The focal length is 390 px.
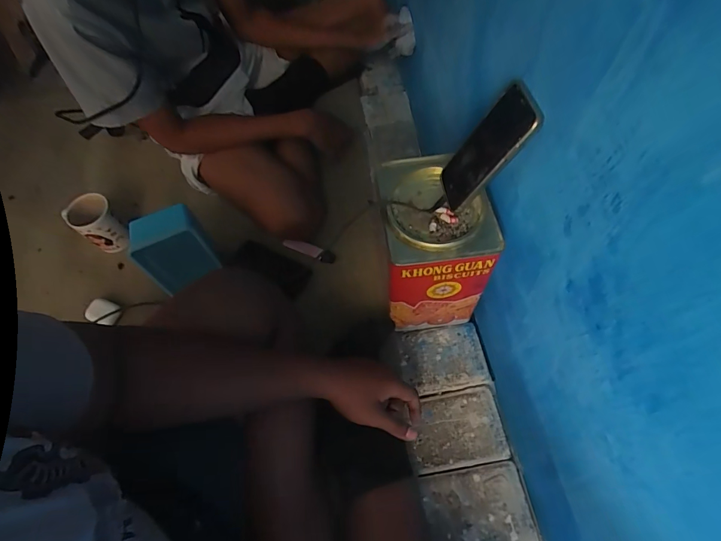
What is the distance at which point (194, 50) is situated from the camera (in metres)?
0.722

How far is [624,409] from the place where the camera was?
0.318m

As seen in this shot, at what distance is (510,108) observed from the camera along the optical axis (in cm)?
40.7

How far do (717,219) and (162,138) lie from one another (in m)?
0.826

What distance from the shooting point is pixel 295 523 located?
45.1cm

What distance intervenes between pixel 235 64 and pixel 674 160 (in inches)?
31.60

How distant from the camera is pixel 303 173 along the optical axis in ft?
2.554

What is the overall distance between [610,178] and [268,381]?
1.318ft

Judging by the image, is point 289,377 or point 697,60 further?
point 289,377

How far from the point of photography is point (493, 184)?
497 mm

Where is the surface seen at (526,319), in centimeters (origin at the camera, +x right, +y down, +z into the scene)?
(20.8, 6.2, 49.1)

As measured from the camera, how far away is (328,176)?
0.794m

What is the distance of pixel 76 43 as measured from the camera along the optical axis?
0.522 m

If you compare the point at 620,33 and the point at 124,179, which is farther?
the point at 124,179

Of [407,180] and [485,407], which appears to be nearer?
[407,180]

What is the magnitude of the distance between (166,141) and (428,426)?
71.1 cm

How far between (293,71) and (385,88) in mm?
249

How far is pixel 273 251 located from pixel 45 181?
614mm

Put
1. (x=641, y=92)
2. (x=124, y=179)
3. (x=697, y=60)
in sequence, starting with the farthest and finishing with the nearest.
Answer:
(x=124, y=179), (x=641, y=92), (x=697, y=60)

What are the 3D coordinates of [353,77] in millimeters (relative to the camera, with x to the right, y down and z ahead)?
(-16, -484, 984)

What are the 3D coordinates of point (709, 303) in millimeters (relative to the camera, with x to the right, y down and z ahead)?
(202, 19, 226)

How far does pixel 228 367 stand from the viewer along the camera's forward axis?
0.458 metres

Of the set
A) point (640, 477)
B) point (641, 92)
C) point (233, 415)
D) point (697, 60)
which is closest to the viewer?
point (697, 60)
